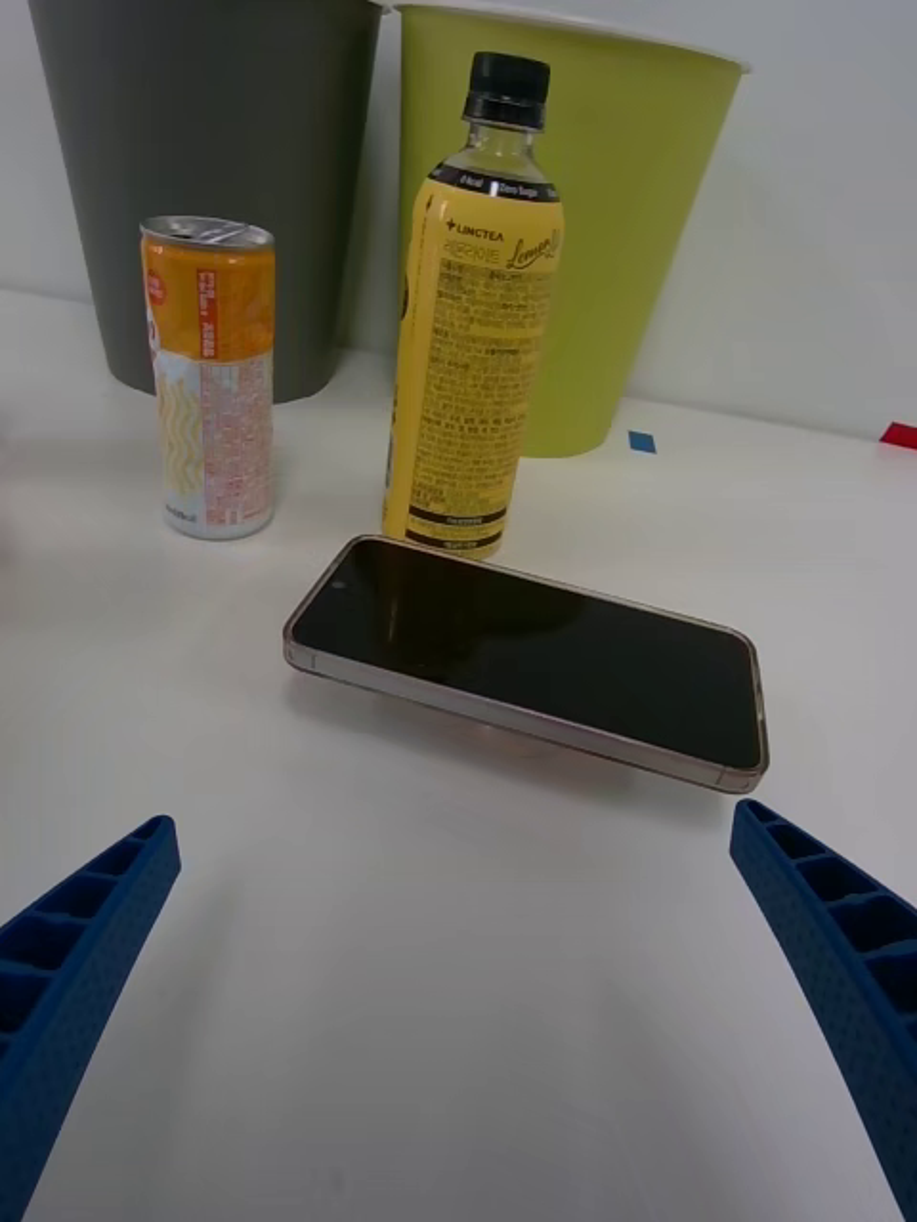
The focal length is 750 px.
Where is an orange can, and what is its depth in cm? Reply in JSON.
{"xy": [213, 373], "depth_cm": 31.1}
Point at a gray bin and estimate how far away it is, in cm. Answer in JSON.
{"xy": [213, 172], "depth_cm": 40.9}
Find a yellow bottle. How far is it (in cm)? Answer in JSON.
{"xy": [474, 325], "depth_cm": 30.2}
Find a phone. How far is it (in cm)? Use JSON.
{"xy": [524, 653], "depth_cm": 26.0}
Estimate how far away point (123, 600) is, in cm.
31.2
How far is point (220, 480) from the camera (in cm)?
34.0
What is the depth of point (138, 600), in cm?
31.3
